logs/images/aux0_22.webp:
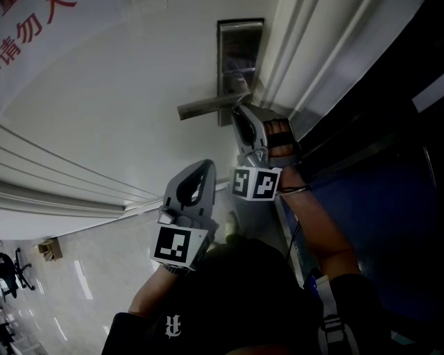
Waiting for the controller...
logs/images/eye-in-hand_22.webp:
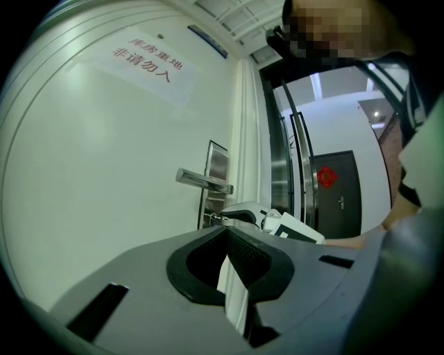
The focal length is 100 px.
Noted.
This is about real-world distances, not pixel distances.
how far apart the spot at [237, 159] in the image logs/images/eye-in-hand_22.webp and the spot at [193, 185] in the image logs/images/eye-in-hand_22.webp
19.1 centimeters.

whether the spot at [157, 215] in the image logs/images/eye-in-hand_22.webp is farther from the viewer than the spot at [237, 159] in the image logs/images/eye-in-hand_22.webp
No.

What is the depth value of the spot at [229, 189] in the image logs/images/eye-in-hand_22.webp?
22.8 centimeters.

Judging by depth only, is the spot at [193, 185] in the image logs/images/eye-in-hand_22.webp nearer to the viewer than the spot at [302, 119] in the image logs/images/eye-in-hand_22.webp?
Yes.

